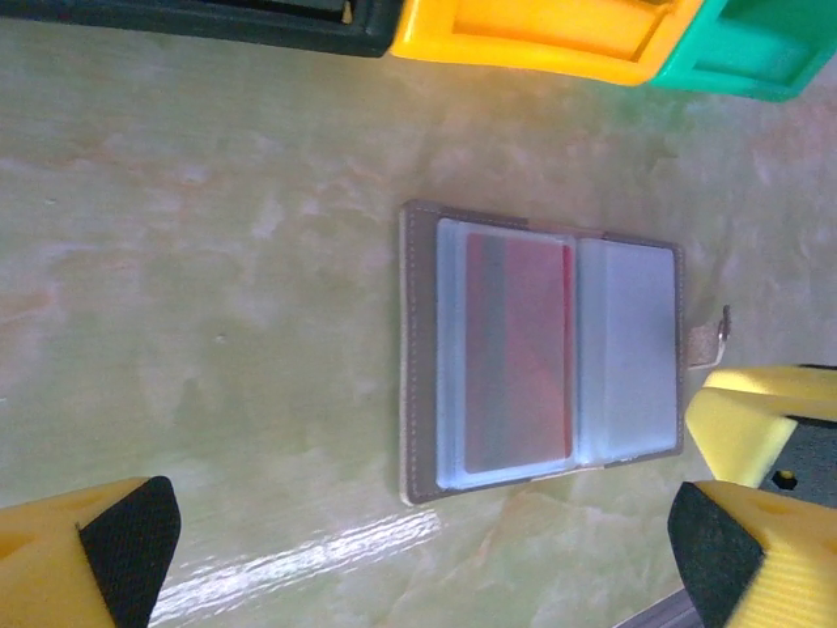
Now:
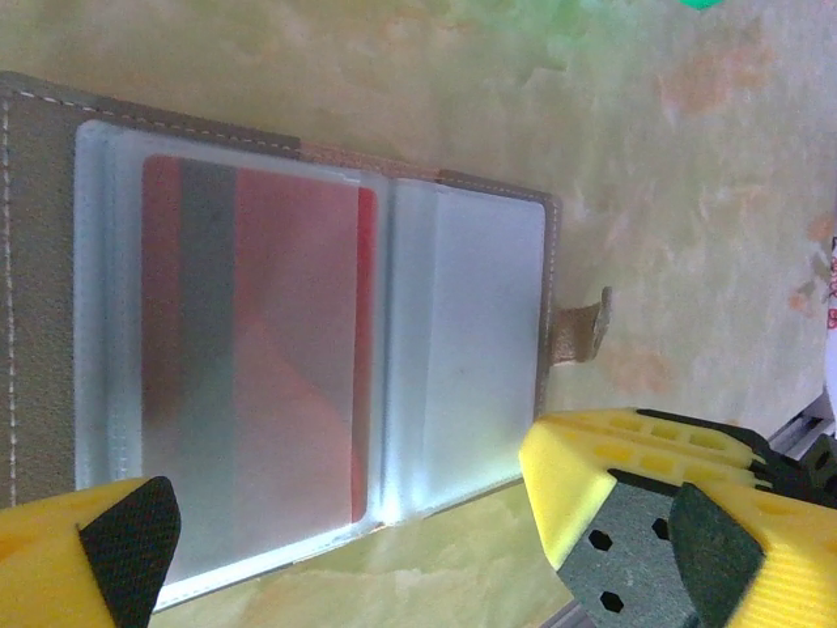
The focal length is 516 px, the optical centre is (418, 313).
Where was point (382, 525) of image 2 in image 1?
[580, 466]
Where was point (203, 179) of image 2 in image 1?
[490, 245]
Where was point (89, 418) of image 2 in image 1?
[444, 371]
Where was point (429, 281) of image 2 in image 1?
[603, 303]
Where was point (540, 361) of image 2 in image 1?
[678, 364]
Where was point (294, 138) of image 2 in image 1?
[525, 218]
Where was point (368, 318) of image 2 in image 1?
[570, 325]
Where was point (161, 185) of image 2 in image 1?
[473, 248]
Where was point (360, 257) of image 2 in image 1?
[564, 287]
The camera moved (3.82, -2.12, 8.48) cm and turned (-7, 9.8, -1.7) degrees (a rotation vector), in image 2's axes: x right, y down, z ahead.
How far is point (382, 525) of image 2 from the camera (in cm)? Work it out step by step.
Same point in image 1: (580, 466)
Lens distortion: small
Without the rotation = (580, 466) rotated by (7, -9.8, 1.7) degrees = (481, 398)
Parallax in y = 398 - 525 = -127 px
Pixels from centre = 398 - 313 = 85 px
Depth = (focal length * move down - pixels from centre * move ahead) / parallax = (516 * (-2.12) - 85 * 8.48) / (-127) = (-1093.92 - 720.8) / (-127) = -1814.72 / (-127) = 14.3 cm
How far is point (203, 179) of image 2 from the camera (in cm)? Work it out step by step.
Same point in image 1: (490, 245)
Lens distortion: small
Without the rotation = (490, 245) rotated by (7, -9.8, 1.7) degrees = (405, 181)
Parallax in x = 405 - 203 = 202 px
Pixels from centre = 405 - 418 = -13 px
Depth = (focal length * move right - pixels from centre * move ahead) / parallax = (516 * 3.82 - (-13) * 8.48) / 202 = (1971.12 - (-110.24)) / 202 = 2081.36 / 202 = 10.3 cm
